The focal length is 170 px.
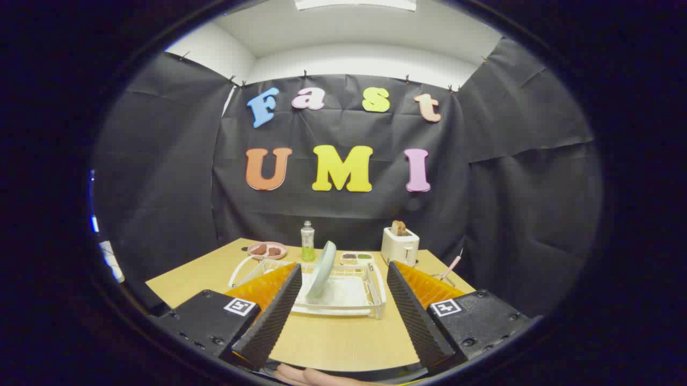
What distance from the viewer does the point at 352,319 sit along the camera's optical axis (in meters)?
0.346

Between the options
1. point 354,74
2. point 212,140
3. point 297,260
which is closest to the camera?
point 297,260

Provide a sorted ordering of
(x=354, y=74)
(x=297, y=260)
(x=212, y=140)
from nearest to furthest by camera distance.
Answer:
1. (x=297, y=260)
2. (x=212, y=140)
3. (x=354, y=74)

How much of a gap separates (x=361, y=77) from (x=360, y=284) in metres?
1.534

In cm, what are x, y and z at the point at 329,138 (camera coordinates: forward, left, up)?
(104.0, 11.9, 42.7)

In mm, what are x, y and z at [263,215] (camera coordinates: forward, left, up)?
(1012, 544, -134)

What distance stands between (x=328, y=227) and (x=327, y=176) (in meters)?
0.356

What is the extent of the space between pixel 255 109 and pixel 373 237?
4.424 feet

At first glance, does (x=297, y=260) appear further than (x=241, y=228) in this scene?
No

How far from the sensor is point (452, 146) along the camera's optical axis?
40.85 inches

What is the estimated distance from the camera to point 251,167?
1.003 metres

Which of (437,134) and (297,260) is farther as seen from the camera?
(437,134)

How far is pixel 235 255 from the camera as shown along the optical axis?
687mm

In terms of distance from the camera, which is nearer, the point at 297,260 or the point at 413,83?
the point at 297,260

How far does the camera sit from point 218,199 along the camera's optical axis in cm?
96.1

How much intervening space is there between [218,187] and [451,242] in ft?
5.615

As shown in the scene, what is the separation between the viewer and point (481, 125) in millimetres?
767

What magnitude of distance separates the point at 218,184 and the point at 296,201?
0.620m

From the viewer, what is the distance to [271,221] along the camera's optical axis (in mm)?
1017

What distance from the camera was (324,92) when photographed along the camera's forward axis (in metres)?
1.033

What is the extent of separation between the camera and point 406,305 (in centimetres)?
8.5

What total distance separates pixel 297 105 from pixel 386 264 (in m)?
1.256

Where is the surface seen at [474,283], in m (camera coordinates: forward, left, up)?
(0.735, -0.803, -0.634)
